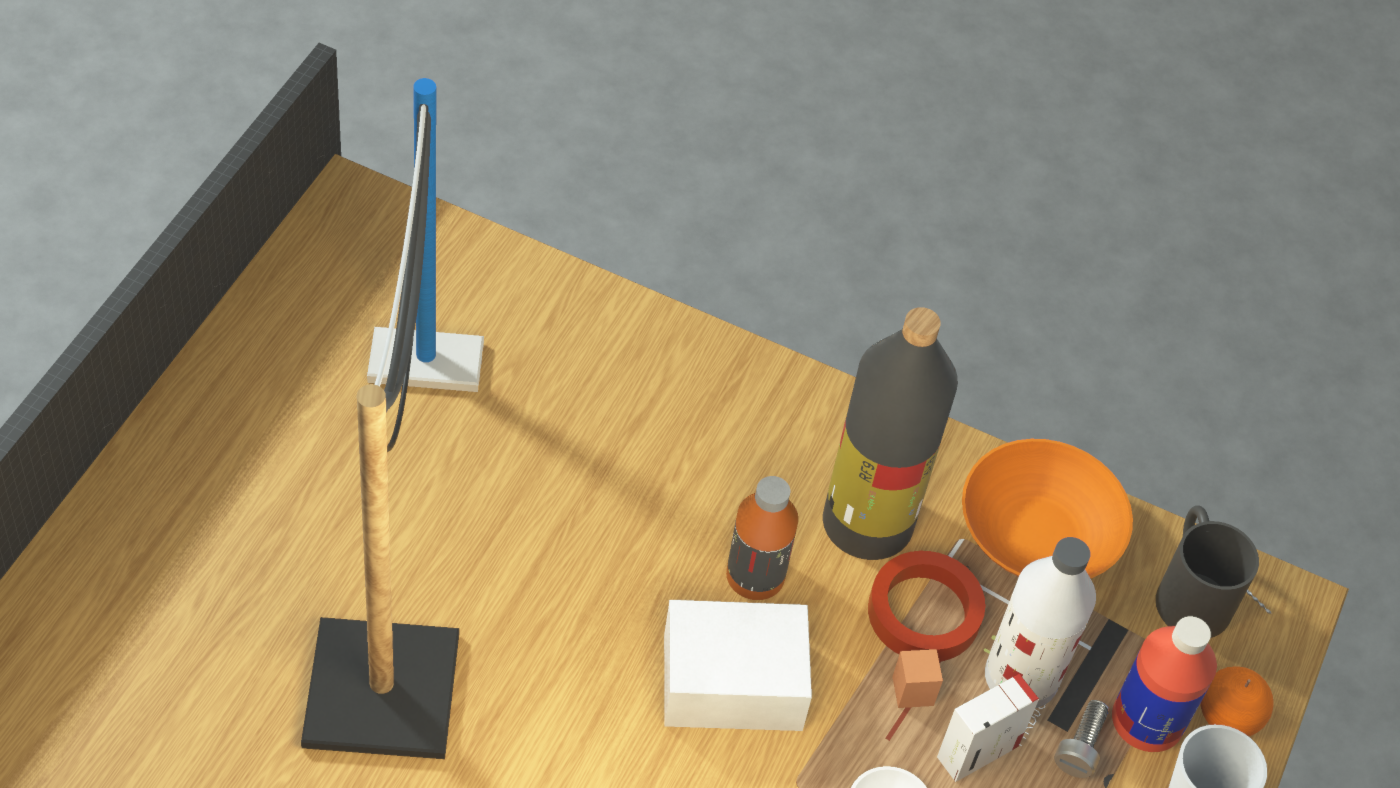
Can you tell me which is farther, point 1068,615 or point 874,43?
point 874,43

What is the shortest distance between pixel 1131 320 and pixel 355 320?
58.77 inches

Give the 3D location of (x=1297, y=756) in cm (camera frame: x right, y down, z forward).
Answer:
(77.4, 47.0, 305.4)

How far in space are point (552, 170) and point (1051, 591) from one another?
168.5 centimetres

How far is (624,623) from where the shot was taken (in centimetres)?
215.2

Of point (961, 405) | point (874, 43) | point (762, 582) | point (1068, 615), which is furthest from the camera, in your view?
point (874, 43)

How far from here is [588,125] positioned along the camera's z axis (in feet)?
11.77

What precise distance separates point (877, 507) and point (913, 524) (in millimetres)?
71

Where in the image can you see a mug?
(1207, 573)

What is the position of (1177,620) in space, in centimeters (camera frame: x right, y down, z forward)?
(44.3, 21.0, 218.8)

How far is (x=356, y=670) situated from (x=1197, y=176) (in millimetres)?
1977

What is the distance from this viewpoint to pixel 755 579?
7.056 ft

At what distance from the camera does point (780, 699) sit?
2.06 m

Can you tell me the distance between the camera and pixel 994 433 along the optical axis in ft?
10.87

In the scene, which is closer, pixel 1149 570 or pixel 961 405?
pixel 1149 570

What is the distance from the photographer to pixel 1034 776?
6.878ft

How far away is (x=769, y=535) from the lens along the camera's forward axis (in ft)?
6.88

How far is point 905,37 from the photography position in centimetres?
375.9
